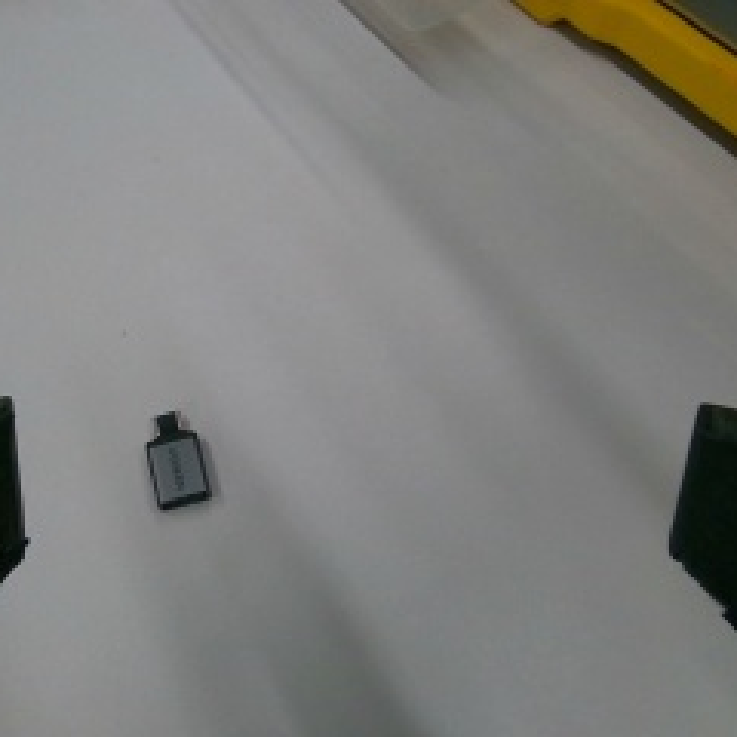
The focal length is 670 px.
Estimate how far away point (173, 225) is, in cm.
22.8
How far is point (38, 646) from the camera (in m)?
0.165
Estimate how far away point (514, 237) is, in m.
0.222
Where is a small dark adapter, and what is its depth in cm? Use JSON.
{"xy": [176, 468], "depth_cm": 18.1}
